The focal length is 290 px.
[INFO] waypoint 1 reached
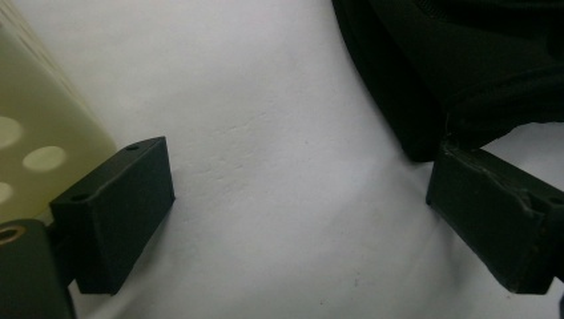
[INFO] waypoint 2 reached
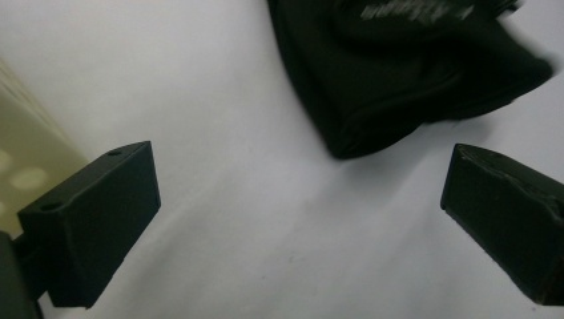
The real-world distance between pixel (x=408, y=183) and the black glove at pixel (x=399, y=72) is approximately 0.049 metres.
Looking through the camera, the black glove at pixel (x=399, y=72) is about 0.108 metres away.
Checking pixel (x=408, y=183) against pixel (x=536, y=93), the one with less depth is pixel (x=408, y=183).
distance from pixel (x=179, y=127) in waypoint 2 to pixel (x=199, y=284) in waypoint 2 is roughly 0.070 metres
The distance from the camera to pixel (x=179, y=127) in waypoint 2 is 0.135 metres.
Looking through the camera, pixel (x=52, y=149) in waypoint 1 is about 0.079 metres away.
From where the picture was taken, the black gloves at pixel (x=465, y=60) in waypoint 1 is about 0.074 metres away.
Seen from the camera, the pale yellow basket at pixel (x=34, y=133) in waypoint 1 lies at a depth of 0.072 metres.
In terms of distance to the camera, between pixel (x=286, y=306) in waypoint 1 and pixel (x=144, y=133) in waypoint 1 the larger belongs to pixel (x=144, y=133) in waypoint 1.
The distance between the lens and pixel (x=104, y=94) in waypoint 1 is 0.114 metres.
